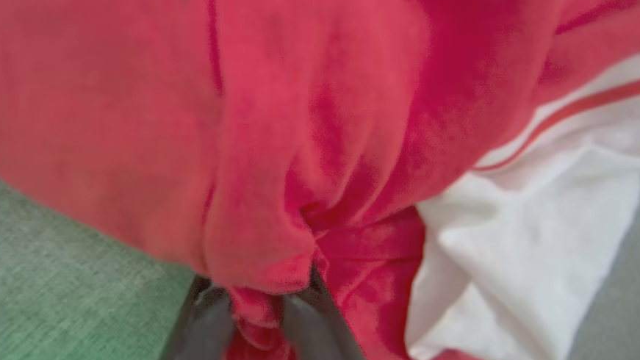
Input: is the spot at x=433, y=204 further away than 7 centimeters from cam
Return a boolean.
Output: true
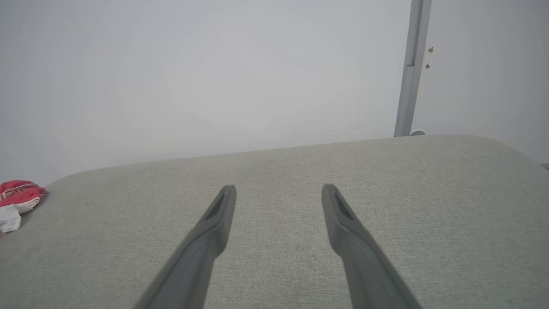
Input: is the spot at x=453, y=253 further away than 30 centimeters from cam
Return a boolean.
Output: false
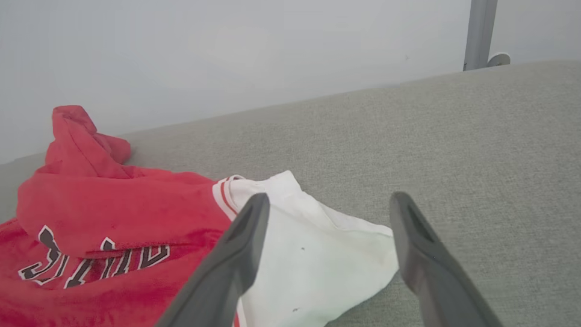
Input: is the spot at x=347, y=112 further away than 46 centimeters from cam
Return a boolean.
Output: false
